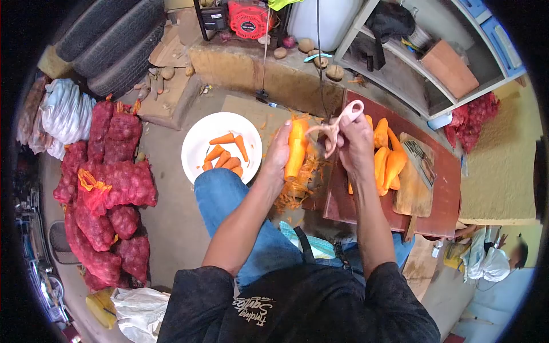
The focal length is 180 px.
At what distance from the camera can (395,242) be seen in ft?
1.685

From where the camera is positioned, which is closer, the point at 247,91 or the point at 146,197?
the point at 146,197

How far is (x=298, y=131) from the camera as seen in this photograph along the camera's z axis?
37.0 cm

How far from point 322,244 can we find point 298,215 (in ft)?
1.070

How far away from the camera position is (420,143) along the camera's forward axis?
51.2cm

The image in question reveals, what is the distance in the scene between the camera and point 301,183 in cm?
87.6

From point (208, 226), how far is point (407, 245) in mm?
662

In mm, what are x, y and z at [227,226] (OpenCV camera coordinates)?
(-108, 94, 337)

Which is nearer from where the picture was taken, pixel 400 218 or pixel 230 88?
pixel 400 218

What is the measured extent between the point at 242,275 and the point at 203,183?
0.248 metres

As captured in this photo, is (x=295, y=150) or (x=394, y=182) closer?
(x=295, y=150)

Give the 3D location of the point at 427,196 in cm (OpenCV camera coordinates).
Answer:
(57.1, 6.6, 50.6)

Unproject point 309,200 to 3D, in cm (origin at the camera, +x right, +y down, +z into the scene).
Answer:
(14.8, 10.6, 90.6)

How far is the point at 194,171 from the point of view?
2.442 feet

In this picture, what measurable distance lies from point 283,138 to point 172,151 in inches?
31.25

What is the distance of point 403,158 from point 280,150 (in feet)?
1.275

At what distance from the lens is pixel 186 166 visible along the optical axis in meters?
0.695

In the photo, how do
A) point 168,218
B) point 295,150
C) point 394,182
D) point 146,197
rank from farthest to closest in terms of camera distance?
1. point 168,218
2. point 146,197
3. point 394,182
4. point 295,150

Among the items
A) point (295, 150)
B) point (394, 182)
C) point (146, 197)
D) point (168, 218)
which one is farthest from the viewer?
point (168, 218)

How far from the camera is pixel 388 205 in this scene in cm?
51.3

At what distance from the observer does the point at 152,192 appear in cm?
72.8

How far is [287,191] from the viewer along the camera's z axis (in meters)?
0.878

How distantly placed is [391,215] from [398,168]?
0.170 meters
